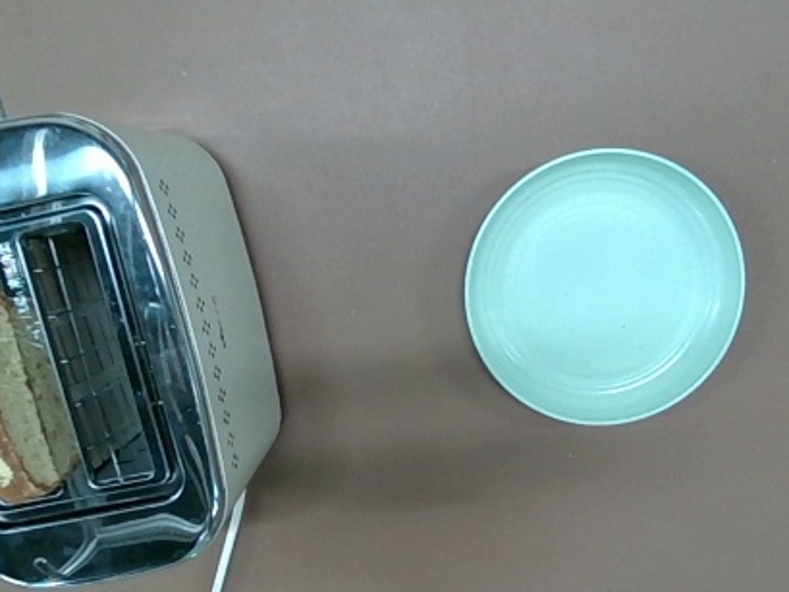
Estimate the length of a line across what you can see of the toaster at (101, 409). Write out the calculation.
Real size ≈ 24.2 cm
Edges: (19, 118), (146, 569)
Apparent size = sqrt((146 - 19)^2 + (569 - 118)^2) = 469 px
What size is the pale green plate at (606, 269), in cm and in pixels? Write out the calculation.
Real size ≈ 19.8 cm
Edges: (465, 286), (743, 286)
Apparent size = 743 - 465 = 278 px
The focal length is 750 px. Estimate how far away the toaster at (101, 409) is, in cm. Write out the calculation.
Depth = focal length * real size / apparent size = 750 * 24.2 / 469 = 38.7 cm
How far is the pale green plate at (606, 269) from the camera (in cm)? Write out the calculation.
Depth = focal length * real size / apparent size = 750 * 19.8 / 278 = 53.4 cm
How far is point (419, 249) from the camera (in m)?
0.549
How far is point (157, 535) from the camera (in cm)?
40.1
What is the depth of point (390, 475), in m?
0.582
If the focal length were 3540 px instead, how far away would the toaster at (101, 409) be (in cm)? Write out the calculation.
Depth = focal length * real size / apparent size = 3540 * 24.2 / 469 = 182.7 cm
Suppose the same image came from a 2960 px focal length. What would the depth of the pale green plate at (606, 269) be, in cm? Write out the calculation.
Depth = focal length * real size / apparent size = 2960 * 19.8 / 278 = 210.8 cm
